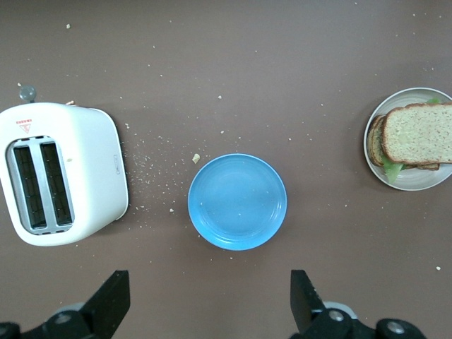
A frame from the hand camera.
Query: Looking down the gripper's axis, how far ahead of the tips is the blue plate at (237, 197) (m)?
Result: roughly 0.398m
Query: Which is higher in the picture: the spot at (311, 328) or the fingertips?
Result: the fingertips
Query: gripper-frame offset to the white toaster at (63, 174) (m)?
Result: left by 0.234m, up by 0.038m, forward by 0.243m
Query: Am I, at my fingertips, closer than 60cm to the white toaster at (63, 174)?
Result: yes
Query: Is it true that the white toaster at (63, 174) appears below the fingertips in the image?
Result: no
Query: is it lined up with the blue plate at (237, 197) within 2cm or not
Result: no
